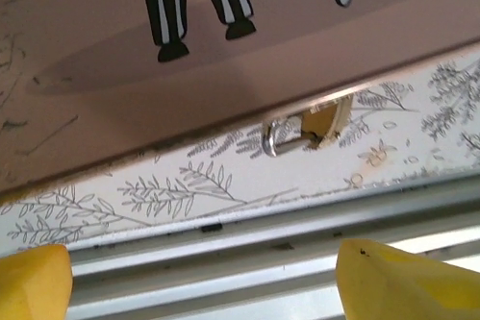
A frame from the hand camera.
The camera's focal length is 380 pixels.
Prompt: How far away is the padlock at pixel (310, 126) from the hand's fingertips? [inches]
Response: Around 3.8 inches

